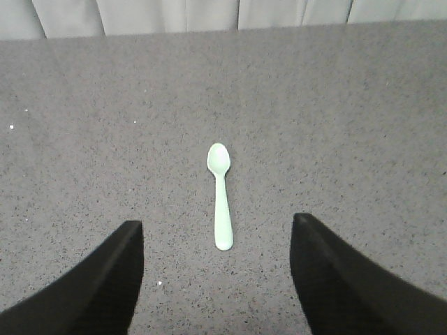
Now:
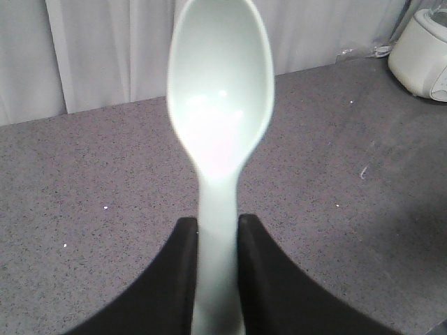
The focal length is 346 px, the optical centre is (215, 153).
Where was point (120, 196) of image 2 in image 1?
[279, 107]
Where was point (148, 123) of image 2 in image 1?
[319, 43]
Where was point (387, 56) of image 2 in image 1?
out of view
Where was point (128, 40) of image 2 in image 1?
out of view
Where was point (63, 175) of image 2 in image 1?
[226, 78]
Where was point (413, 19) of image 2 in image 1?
out of view
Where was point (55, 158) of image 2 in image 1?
[221, 62]
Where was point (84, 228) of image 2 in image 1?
[239, 127]
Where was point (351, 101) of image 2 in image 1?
out of view
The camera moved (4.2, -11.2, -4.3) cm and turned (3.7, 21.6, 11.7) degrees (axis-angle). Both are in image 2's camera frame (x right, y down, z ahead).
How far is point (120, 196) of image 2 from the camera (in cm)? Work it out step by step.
Match in image 1: (279, 107)
Lens distortion: small
Without the rotation = (279, 107) rotated by (-3.7, -21.6, -11.7) degrees = (139, 131)
Shift in y = 131 − 196 = -65 px
Pixels from centre = 131 − 153 = -22 px
Depth = (focal length × move down − pixels from centre × move ahead) ÷ shift = (346 × (-11.2) − (-22) × (-4.3)) ÷ (-65) = (-3875.2 − 94.6) ÷ (-65) = -3969.8 ÷ (-65) = 61.1 cm
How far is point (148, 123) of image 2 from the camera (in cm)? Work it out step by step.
Match in image 1: (319, 43)
Lens distortion: small
Without the rotation = (319, 43) rotated by (-3.7, -21.6, -11.7) degrees = (165, 65)
Shift in y = 65 − 123 = -58 px
Pixels from centre = 65 − 153 = -88 px
Depth = (focal length × move down − pixels from centre × move ahead) ÷ shift = (346 × (-11.2) − (-88) × (-4.3)) ÷ (-58) = (-3875.2 − 378.4) ÷ (-58) = -4253.6 ÷ (-58) = 73.3 cm
